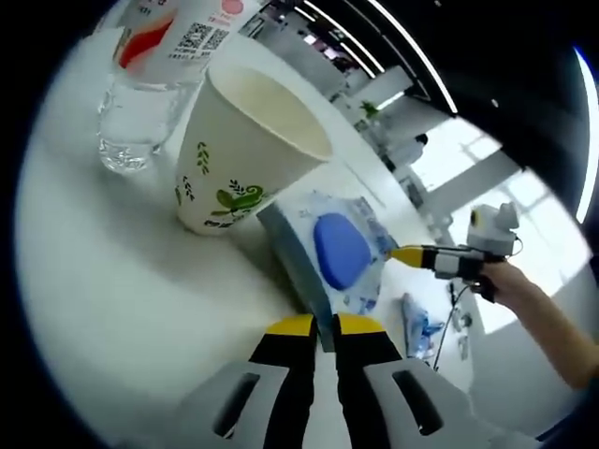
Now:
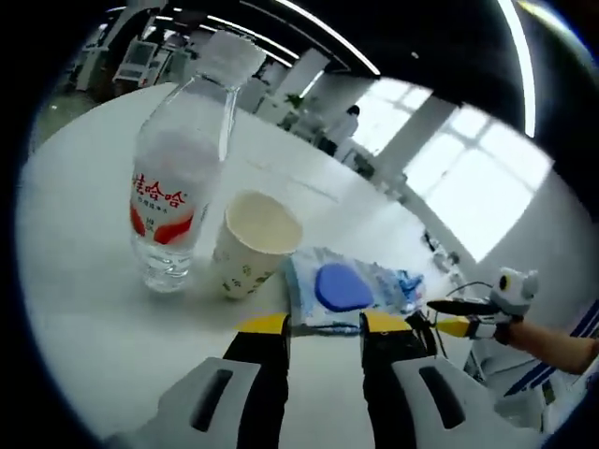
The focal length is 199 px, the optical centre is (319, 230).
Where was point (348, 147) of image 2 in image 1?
[405, 173]
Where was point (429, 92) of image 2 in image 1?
[498, 145]
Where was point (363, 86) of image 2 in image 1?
[438, 119]
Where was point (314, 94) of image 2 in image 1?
[388, 112]
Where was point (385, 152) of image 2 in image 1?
[438, 191]
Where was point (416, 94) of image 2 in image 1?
[486, 143]
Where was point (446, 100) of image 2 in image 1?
[512, 159]
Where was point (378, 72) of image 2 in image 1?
[455, 110]
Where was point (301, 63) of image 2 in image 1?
[385, 77]
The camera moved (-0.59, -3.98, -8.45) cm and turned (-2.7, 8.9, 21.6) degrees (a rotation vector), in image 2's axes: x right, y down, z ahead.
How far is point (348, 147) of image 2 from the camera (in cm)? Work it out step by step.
In image 1: (405, 173)
Lens distortion: too large to triangulate
Estimated depth ≈ 318.0 cm
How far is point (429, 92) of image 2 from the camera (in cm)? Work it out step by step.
In image 1: (498, 145)
Lens distortion: too large to triangulate
Estimated depth ≈ 243.7 cm
